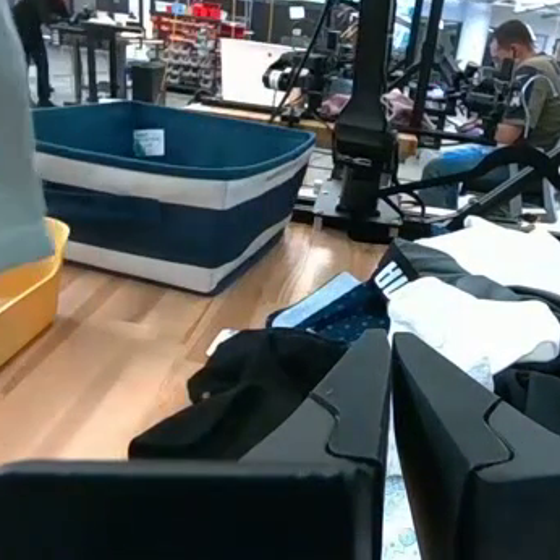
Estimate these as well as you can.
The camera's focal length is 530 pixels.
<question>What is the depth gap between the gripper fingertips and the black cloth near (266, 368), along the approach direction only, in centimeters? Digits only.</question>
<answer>19.9</answer>
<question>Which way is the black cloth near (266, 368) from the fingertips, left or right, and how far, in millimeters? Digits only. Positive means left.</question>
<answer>60</answer>
